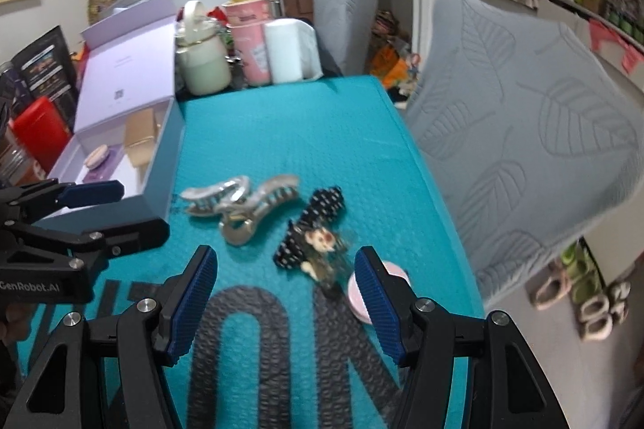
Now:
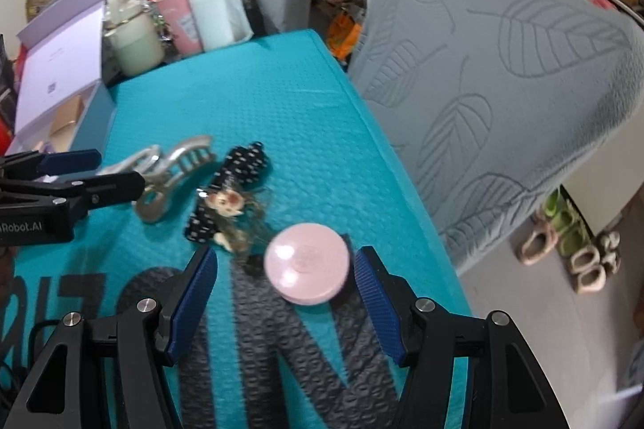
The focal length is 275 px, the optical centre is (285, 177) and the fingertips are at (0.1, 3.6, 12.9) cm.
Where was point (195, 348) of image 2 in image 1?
[276, 355]
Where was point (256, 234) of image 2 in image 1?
[340, 266]
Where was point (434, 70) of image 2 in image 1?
[481, 134]
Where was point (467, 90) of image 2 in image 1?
[508, 157]
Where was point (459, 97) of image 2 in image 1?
[501, 162]
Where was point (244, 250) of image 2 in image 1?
[327, 278]
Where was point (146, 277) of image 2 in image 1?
[231, 293]
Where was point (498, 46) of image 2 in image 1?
[538, 123]
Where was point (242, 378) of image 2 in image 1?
[318, 380]
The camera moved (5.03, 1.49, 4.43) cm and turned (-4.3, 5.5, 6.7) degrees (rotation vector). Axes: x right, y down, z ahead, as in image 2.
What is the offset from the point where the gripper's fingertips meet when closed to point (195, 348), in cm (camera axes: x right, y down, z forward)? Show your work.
Same point in image 1: (276, 355)
Lens distortion: too large to triangulate
Depth by eye ≈ 14.6 cm
Right of the camera ≈ -5.9 cm
Down from the camera ≈ 11.1 cm
Offset = (right, down, depth) - fingertips = (-5.9, 11.1, 14.6) - (0.1, 3.6, 12.9) = (-6.0, 7.5, 1.7) cm
If I closed now, would that point be between the fingertips? no
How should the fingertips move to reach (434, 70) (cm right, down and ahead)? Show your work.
Same point in image 1: (481, 134)
Lens distortion: too large to triangulate
Depth by eye ≈ 26.3 cm
Right of the camera ≈ 16.9 cm
Down from the camera ≈ -12.1 cm
Offset = (right, down, depth) - fingertips = (16.9, -12.1, 26.3) - (0.1, 3.6, 12.9) = (16.8, -15.7, 13.4) cm
If I closed now, would that point be between the fingertips? no
